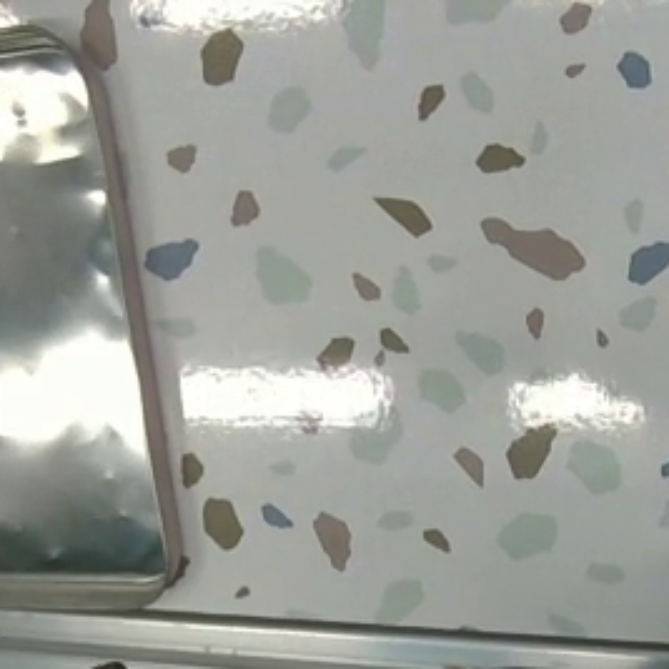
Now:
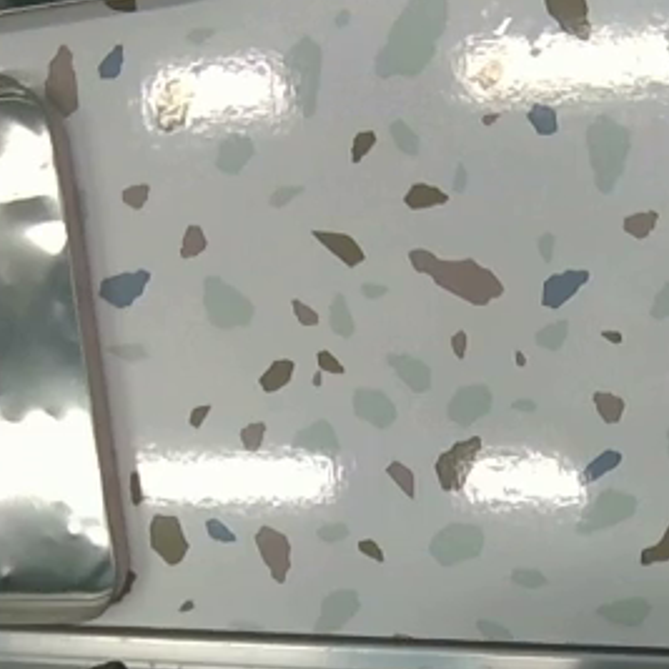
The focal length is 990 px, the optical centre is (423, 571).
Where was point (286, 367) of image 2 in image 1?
[346, 345]
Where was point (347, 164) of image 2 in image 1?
[412, 122]
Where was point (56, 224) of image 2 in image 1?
[97, 189]
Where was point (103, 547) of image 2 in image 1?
[155, 530]
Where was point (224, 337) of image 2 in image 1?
[279, 312]
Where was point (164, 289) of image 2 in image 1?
[214, 260]
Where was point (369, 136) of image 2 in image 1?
[438, 91]
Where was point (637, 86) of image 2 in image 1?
out of view
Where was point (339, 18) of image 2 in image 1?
out of view
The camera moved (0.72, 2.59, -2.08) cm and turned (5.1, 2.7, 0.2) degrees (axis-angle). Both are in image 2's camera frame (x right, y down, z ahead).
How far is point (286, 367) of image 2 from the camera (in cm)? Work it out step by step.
Match in image 1: (346, 345)
Lens distortion: small
With the camera's turn undone = (346, 345) rotated by (-5.1, -2.7, -0.2) degrees = (300, 436)
Shift in y = 436 - 367 = 69 px
Pixels from centre = 436 - 571 = -135 px
Depth = (focal length * move down - pixels from centre * move ahead) / shift = (990 * 2.59 - (-135) * (-2.08)) / 69 = (2564.1 - 280.8) / 69 = 2283.3 / 69 = 33.1 cm
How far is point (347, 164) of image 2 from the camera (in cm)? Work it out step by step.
Match in image 1: (412, 122)
Lens distortion: small
With the camera's turn undone = (412, 122) rotated by (-5.1, -2.7, -0.2) degrees = (365, 224)
Shift in y = 224 - 164 = 60 px
Pixels from centre = 224 - 571 = -347 px
Depth = (focal length * move down - pixels from centre * move ahead) / shift = (990 * 2.59 - (-347) * (-2.08)) / 60 = (2564.1 - 721.76) / 60 = 1842.34 / 60 = 30.7 cm
